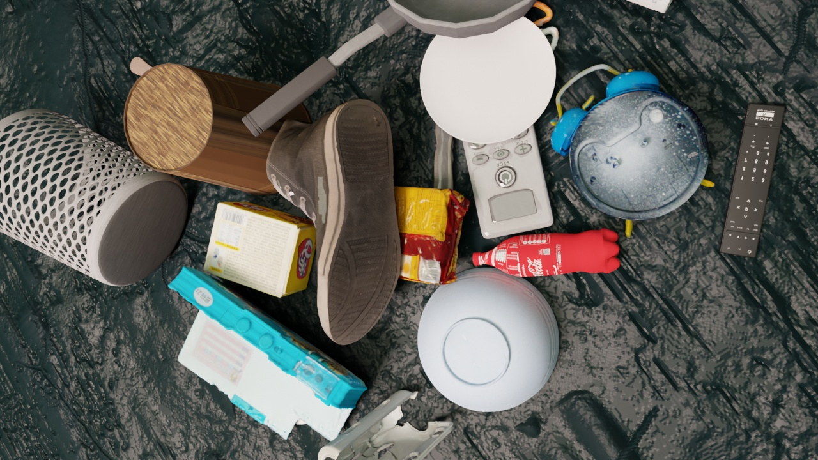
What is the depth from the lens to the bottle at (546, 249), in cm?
58.3
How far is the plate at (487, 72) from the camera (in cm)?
59.0
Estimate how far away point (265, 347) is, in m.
0.617
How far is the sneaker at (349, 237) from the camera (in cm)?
59.5
